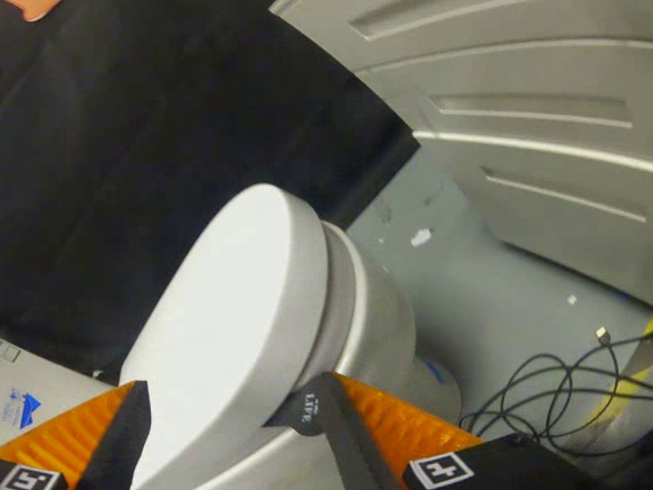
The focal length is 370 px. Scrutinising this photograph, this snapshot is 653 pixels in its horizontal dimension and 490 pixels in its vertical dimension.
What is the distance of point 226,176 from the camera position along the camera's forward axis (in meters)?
0.988

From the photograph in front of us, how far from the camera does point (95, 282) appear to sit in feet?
3.126

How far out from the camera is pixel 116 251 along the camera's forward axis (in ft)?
3.087

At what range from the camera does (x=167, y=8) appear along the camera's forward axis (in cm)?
71.6

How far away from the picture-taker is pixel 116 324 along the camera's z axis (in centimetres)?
105.1

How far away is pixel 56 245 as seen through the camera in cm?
85.0

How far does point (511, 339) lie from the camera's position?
0.546 meters

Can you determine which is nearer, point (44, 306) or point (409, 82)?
point (409, 82)

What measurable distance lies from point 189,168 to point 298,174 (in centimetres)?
32.2

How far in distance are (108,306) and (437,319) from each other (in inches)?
37.82

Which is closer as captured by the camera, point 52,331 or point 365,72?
point 365,72

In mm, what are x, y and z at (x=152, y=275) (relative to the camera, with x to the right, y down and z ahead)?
(-522, 109, 1025)

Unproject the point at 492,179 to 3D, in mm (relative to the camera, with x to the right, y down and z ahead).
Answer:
(228, -96, 455)

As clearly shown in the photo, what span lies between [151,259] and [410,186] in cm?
79.2

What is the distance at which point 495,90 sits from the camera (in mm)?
288

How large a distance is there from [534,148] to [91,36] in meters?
1.001

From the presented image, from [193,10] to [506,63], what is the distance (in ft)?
2.907

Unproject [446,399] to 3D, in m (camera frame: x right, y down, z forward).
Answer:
(0.193, 0.256, 0.489)

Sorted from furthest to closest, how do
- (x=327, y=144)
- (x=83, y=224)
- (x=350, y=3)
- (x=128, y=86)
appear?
(x=327, y=144), (x=83, y=224), (x=128, y=86), (x=350, y=3)

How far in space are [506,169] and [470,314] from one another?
349 mm

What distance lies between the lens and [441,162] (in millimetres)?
529

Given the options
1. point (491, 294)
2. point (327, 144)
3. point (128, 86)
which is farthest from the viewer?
point (327, 144)

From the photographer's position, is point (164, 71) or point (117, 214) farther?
point (117, 214)
